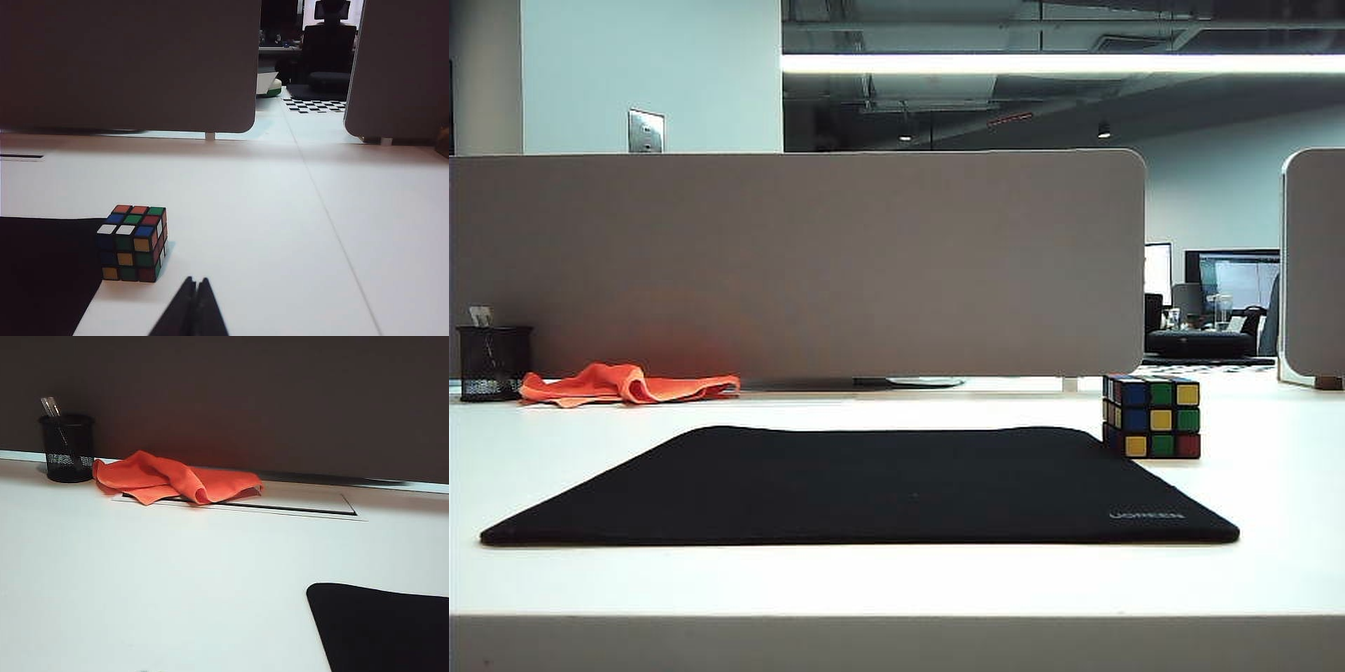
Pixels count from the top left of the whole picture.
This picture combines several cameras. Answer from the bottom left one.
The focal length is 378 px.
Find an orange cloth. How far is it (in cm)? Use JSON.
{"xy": [172, 480], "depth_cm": 64.0}
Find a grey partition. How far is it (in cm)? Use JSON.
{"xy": [247, 395], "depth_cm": 64.2}
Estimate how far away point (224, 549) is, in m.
0.483
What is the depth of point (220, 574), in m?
0.431
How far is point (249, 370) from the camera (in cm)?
62.3
